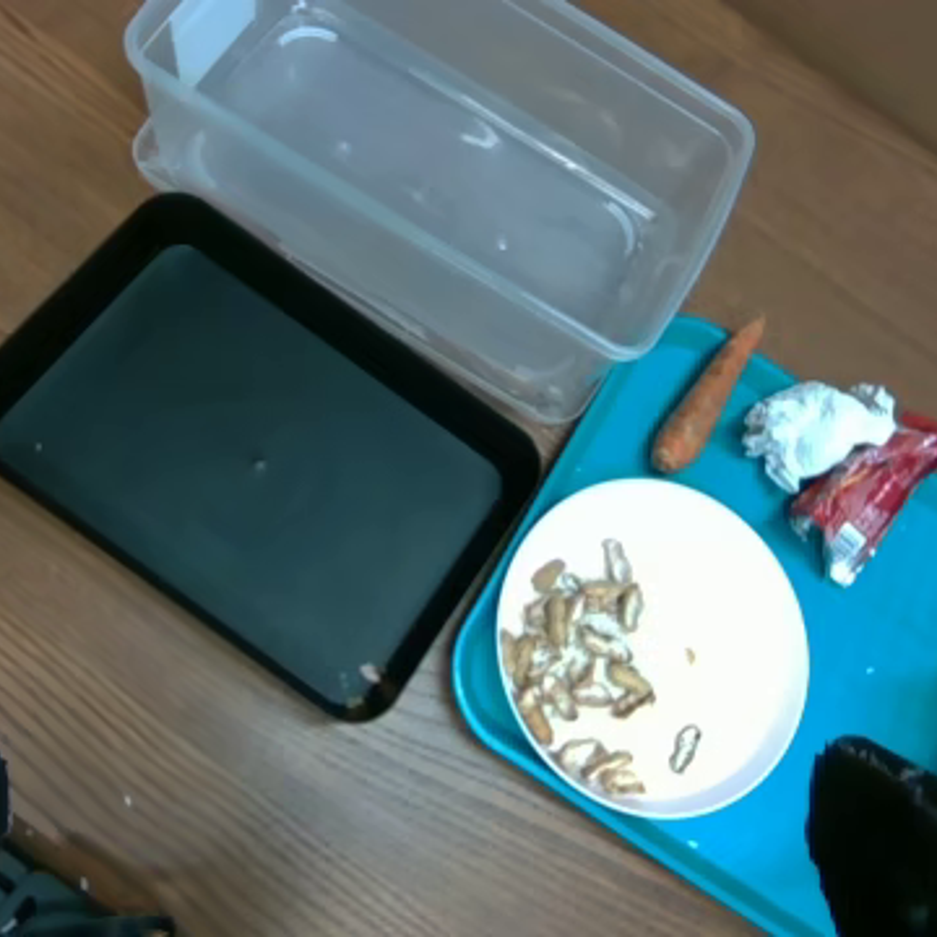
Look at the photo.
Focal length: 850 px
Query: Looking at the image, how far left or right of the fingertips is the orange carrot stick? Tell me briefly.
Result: Roughly 16.2 cm to the right.
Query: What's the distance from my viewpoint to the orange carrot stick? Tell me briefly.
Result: I'd estimate 50.5 cm.
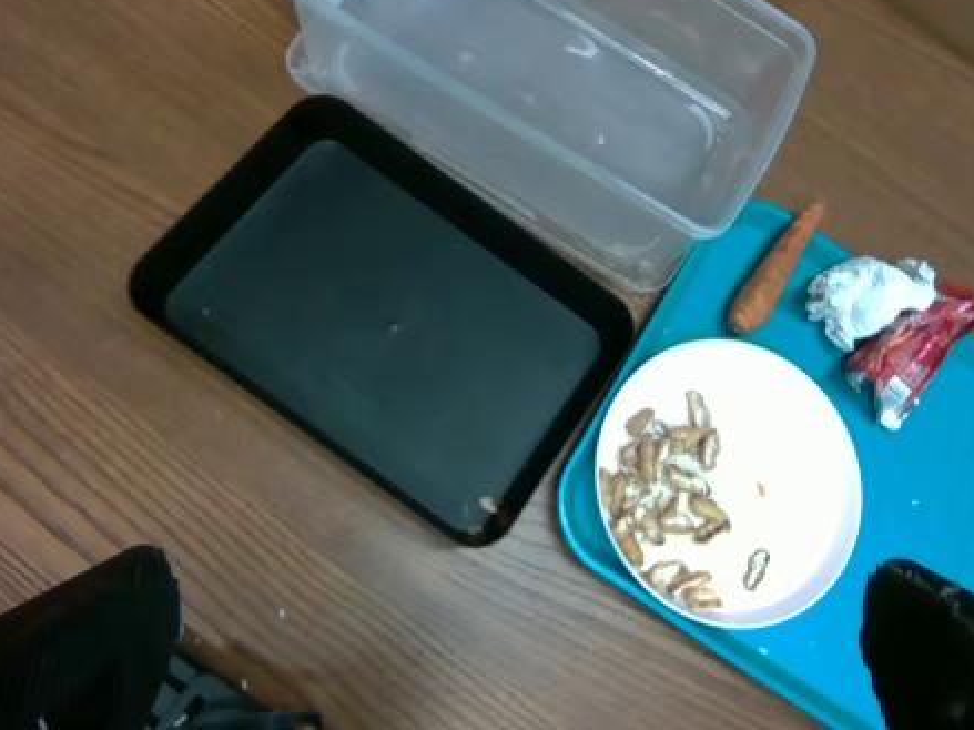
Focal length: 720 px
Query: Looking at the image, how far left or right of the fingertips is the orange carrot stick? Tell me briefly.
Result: Roughly 16.2 cm to the right.
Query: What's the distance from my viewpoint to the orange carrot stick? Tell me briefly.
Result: I'd estimate 50.5 cm.
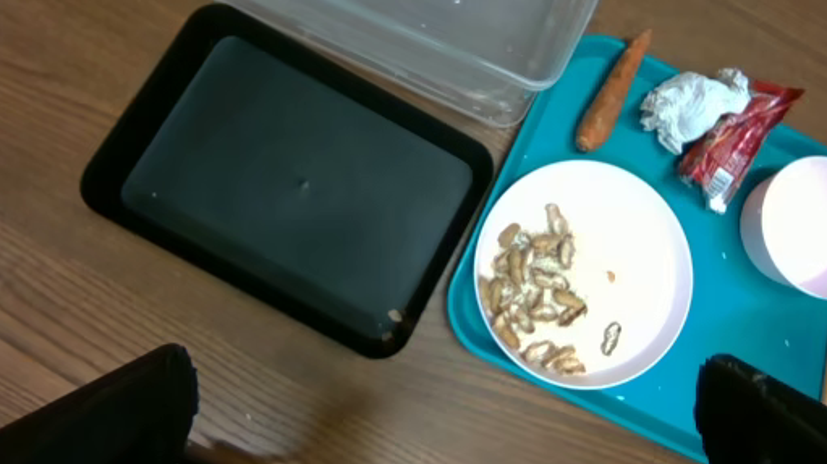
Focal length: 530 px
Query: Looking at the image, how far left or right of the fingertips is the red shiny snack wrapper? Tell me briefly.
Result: Roughly 23.4 cm to the right.
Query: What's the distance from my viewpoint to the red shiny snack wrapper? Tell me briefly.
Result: I'd estimate 45.4 cm.
